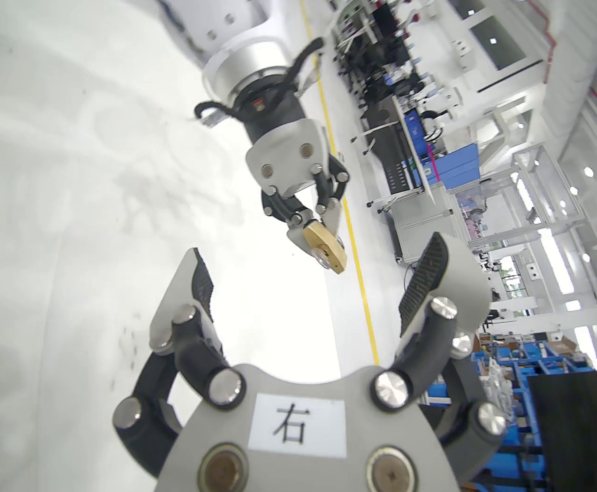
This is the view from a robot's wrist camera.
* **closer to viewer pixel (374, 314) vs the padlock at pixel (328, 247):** padlock at pixel (328, 247)
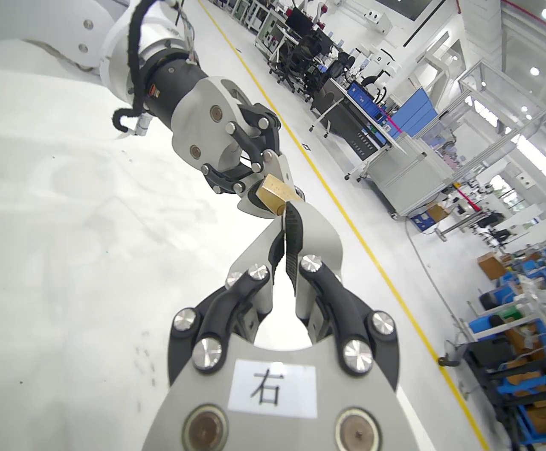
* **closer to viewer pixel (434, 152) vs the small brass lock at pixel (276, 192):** small brass lock at pixel (276, 192)
